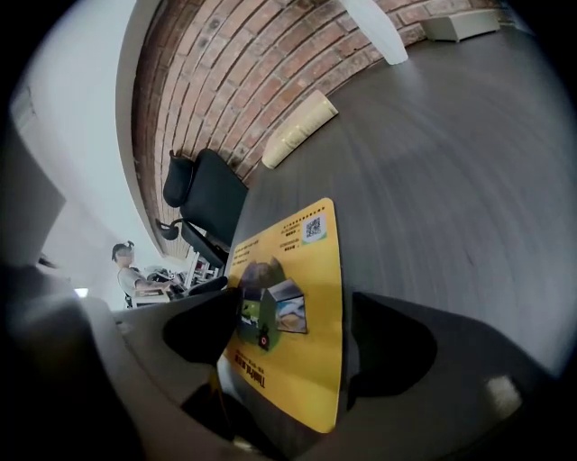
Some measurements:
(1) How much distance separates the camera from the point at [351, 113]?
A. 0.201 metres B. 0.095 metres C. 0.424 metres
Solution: A.
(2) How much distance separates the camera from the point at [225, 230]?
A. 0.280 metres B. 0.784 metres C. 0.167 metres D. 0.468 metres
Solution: B.
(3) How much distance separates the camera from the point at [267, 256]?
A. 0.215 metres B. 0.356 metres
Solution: A.
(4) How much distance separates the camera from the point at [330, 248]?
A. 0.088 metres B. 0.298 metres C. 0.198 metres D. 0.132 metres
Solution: D.
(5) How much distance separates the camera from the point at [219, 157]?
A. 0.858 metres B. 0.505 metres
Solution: B.
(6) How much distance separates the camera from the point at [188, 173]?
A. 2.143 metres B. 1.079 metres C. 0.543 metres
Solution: C.
